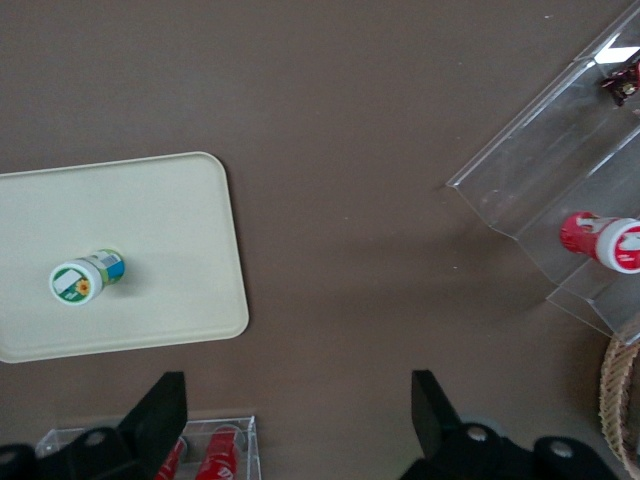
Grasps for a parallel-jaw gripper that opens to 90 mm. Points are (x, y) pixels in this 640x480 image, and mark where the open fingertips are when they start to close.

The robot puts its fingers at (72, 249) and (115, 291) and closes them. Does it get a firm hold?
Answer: Yes

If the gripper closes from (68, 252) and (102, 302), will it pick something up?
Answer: Yes

